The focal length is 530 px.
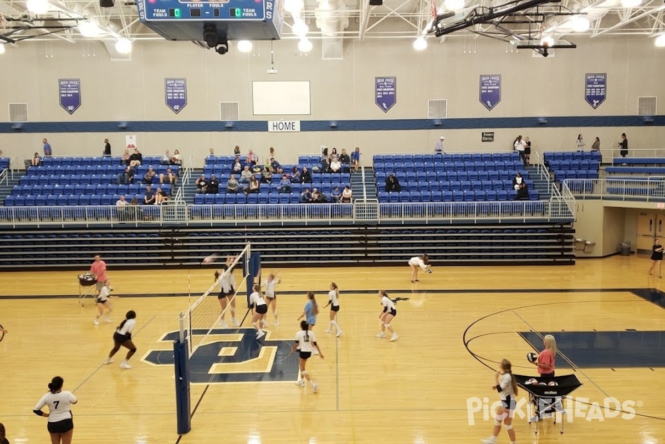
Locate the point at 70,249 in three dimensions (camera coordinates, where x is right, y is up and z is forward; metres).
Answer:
(-11.15, -1.17, 22.73)

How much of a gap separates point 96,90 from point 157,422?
83.0 ft

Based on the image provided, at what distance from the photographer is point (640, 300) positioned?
16828 mm

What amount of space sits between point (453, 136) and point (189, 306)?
63.3ft

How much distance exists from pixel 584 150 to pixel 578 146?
59 cm

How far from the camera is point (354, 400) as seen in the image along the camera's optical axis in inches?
389

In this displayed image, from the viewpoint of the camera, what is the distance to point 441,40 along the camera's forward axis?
2931 cm

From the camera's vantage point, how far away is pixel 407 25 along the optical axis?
29.4 meters

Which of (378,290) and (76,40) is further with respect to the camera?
(76,40)

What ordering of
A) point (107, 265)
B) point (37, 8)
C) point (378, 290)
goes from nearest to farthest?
point (37, 8), point (378, 290), point (107, 265)

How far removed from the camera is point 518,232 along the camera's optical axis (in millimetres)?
23078

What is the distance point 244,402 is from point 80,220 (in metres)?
16.8

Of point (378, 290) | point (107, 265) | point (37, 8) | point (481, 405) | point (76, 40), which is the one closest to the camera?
point (481, 405)

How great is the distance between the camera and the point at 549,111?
97.9ft

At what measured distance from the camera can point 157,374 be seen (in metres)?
11.3

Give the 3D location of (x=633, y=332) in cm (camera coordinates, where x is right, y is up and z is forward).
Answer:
(772, -284, 1371)

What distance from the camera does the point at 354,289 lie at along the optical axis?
18.6 m

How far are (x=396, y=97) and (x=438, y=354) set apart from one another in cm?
2028

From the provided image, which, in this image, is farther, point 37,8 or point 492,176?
point 492,176

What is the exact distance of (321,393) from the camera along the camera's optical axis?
10203 mm

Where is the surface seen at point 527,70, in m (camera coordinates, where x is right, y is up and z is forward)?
(10.86, 8.43, 29.67)

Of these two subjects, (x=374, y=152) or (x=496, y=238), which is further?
(x=374, y=152)

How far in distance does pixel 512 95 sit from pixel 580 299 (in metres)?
16.1
